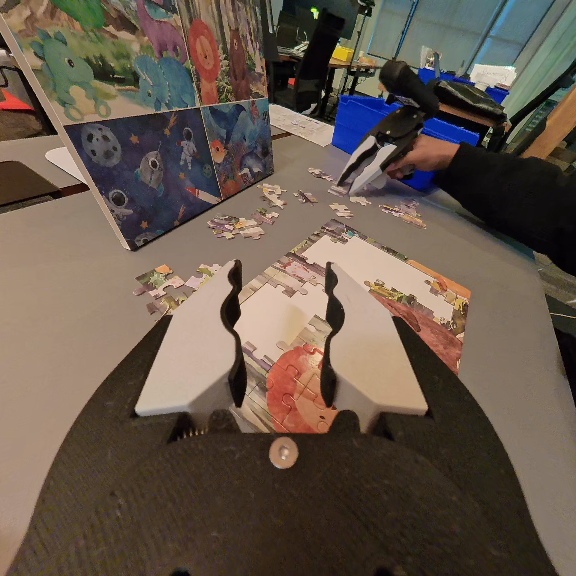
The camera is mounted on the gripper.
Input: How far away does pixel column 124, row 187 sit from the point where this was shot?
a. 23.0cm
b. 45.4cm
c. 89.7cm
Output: a.
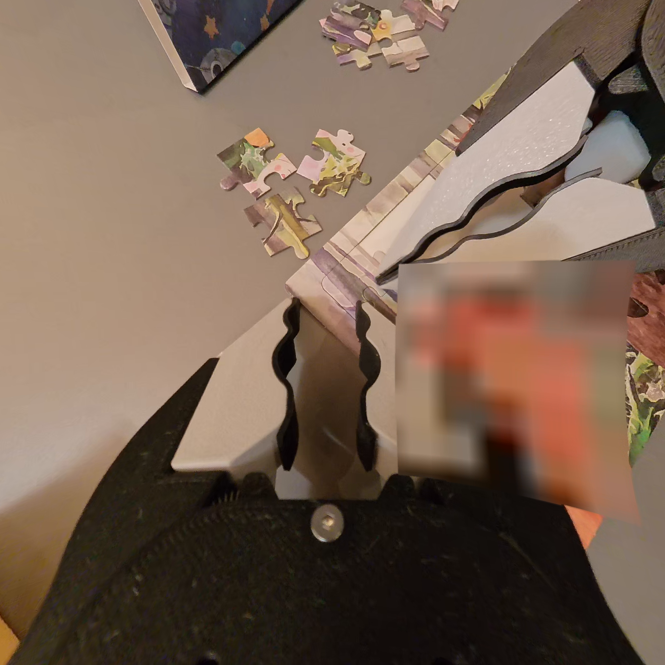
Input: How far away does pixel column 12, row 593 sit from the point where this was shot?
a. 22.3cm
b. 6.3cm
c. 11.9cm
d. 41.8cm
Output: c.
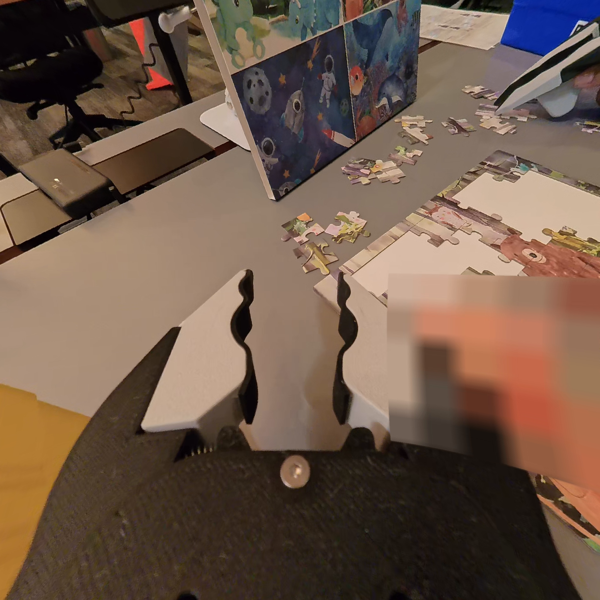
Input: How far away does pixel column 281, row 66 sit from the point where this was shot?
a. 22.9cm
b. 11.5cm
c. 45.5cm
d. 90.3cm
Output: a.
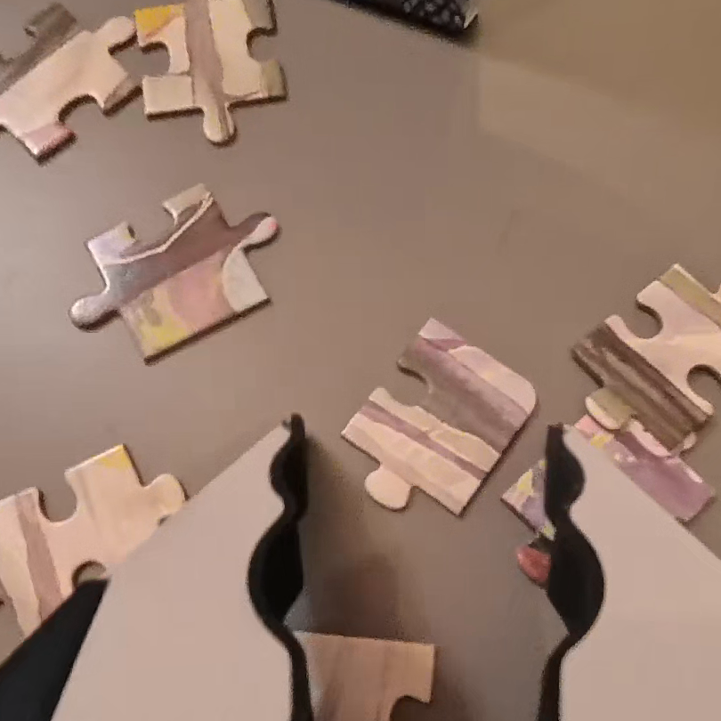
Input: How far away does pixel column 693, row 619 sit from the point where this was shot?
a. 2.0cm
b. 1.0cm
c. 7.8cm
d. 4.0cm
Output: c.
